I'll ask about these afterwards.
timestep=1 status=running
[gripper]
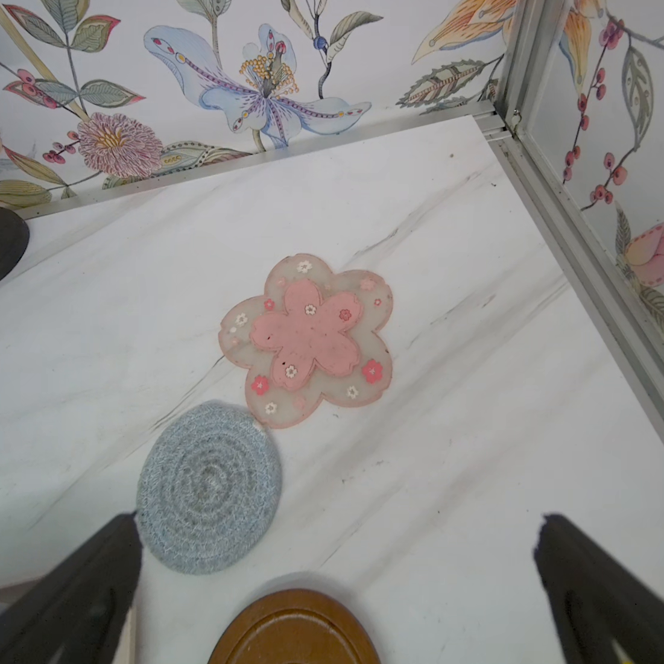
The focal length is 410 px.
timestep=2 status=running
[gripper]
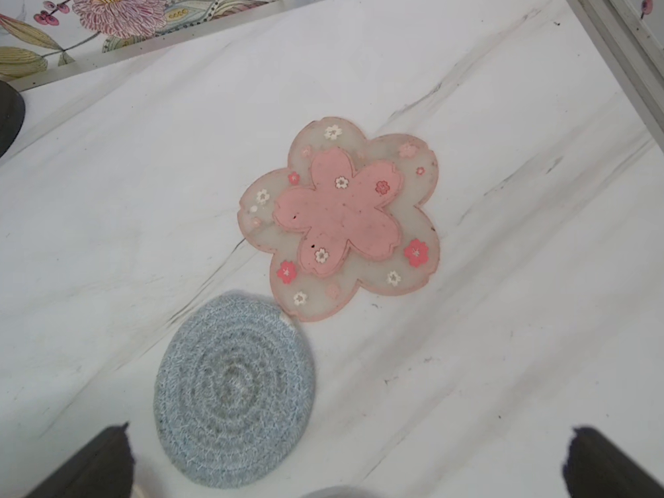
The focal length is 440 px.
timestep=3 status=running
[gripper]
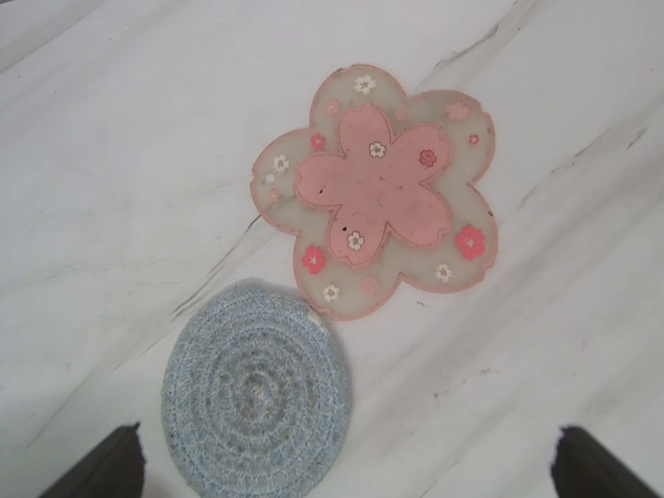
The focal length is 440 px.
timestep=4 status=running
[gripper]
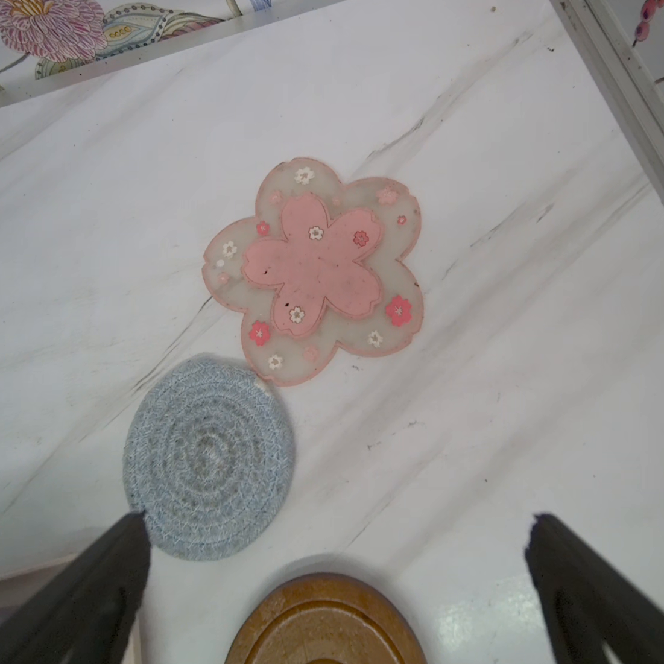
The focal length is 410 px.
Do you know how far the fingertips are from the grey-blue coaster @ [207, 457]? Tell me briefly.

Around 172 millimetres to the grey-blue coaster @ [207, 457].

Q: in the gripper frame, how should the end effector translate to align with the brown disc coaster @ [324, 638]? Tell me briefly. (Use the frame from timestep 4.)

Translate 4 millimetres left and 145 millimetres down.

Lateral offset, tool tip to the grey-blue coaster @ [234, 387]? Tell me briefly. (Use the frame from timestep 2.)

Should be 68 millimetres left.

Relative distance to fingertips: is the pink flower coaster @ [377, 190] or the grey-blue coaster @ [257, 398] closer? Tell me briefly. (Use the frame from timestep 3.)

I'd say the grey-blue coaster.

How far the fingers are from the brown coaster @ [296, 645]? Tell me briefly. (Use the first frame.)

I estimate 197 millimetres.

